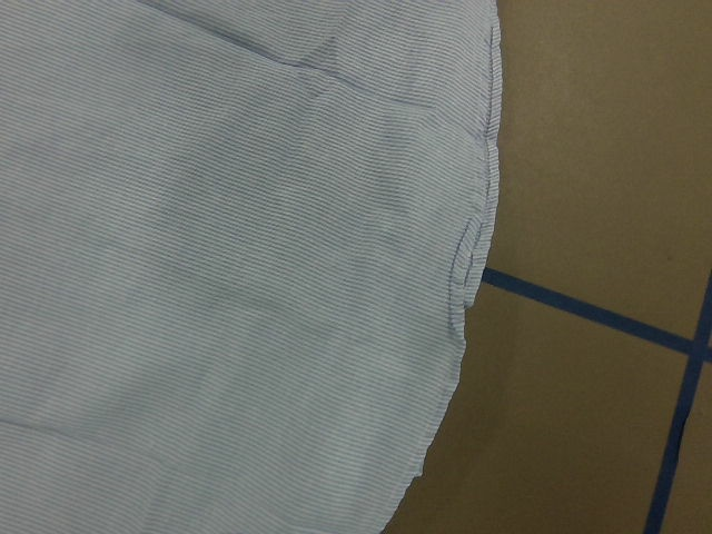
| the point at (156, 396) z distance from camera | 28cm |
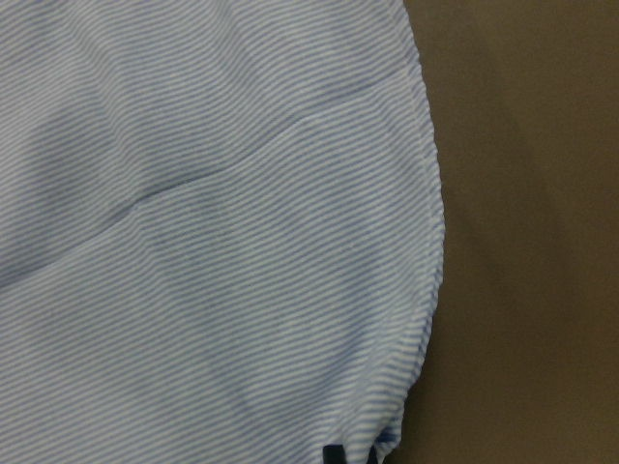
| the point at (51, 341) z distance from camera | 18cm |
